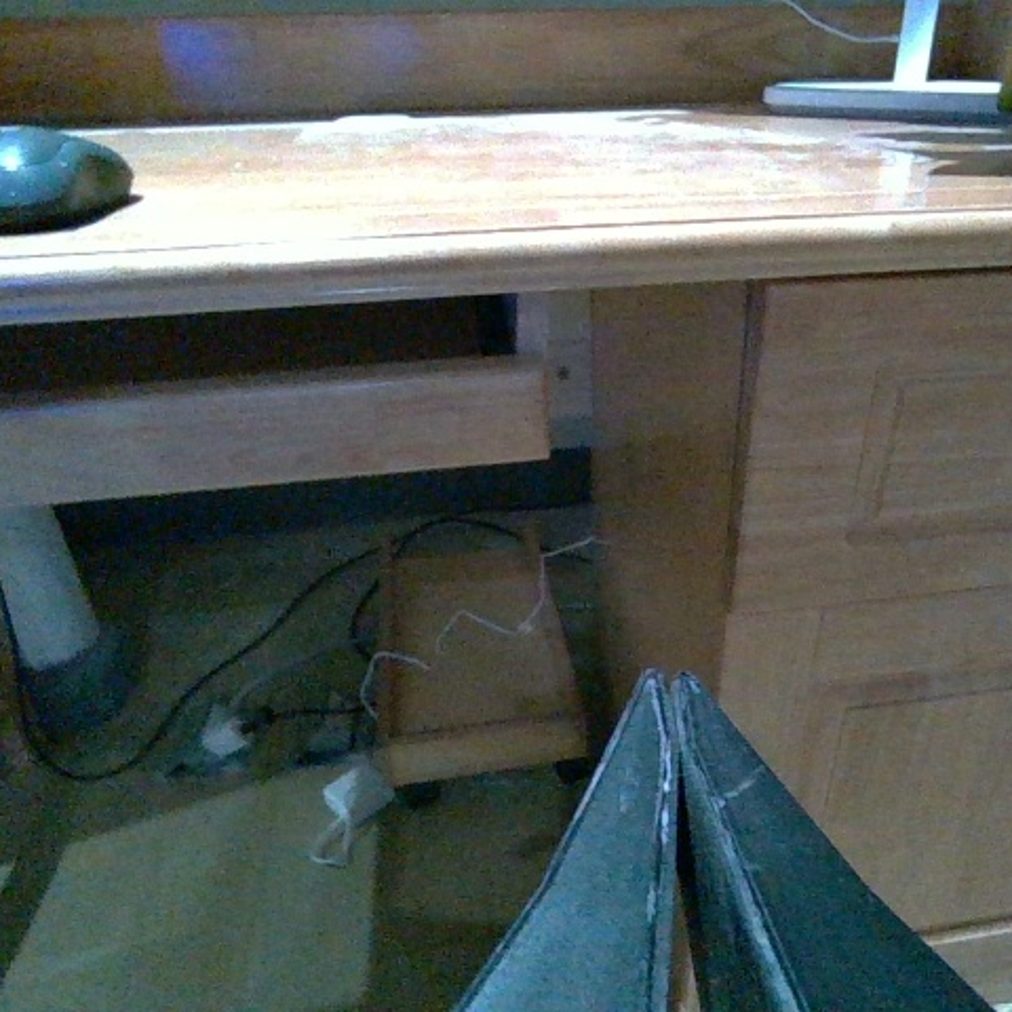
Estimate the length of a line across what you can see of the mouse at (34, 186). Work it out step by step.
True span ≈ 4.3 cm
Opposite edges: (30, 126), (38, 225)
Span in pixels = √((38 − 30)² + (225 − 126)²) = 99 px
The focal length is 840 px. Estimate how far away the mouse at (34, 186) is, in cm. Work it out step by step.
Distance from the camera = focal length × true span / span in pixels = 840 × 4.3 / 99 = 36.5 cm
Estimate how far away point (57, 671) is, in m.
1.18
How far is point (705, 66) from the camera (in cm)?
84.8
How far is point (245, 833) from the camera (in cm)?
104.6
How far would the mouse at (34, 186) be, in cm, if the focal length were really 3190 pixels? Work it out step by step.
Distance from the camera = focal length × true span / span in pixels = 3190 × 4.3 / 99 = 138.6 cm
